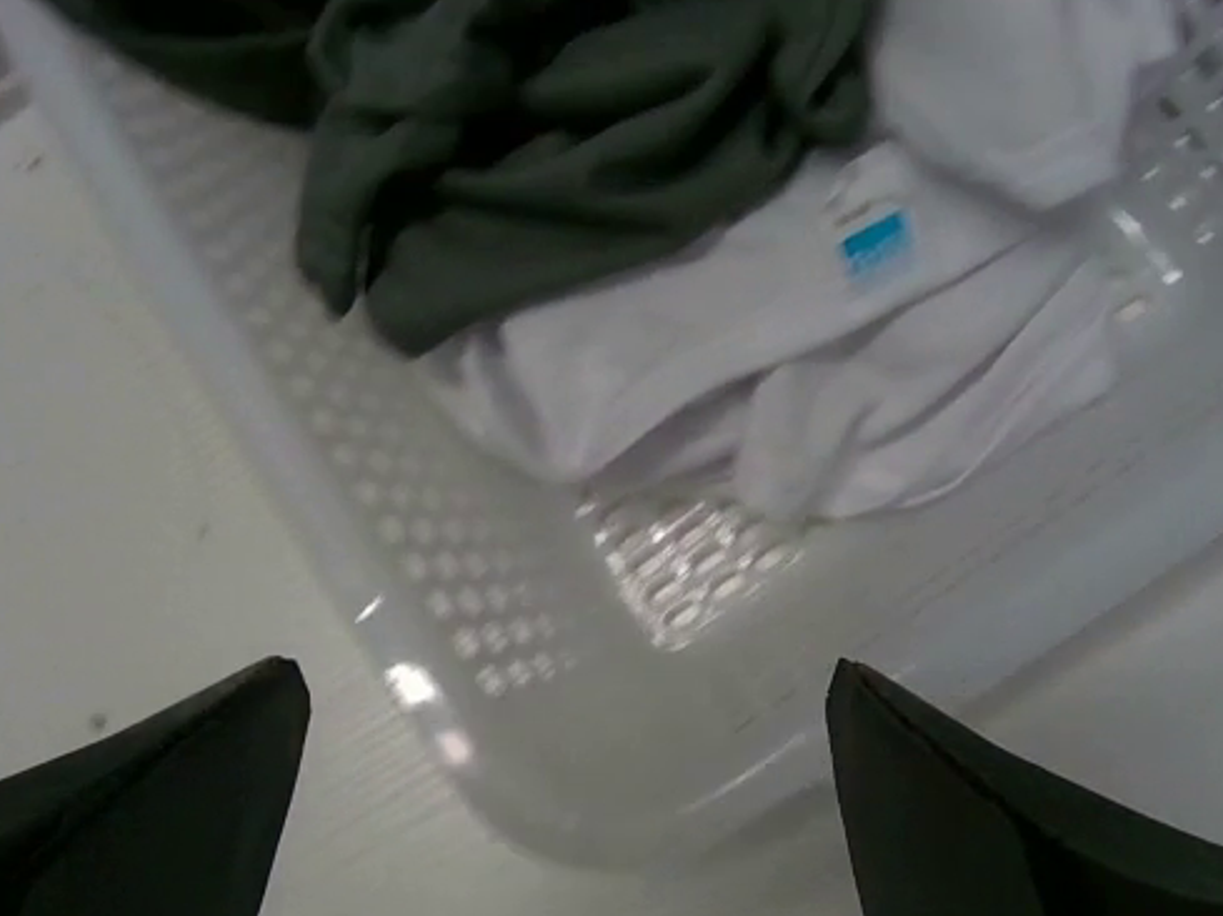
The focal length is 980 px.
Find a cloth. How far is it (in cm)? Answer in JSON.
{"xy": [1009, 68], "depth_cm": 21.0}
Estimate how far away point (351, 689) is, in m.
0.31
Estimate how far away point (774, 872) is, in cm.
28.6
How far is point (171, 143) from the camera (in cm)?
24.5
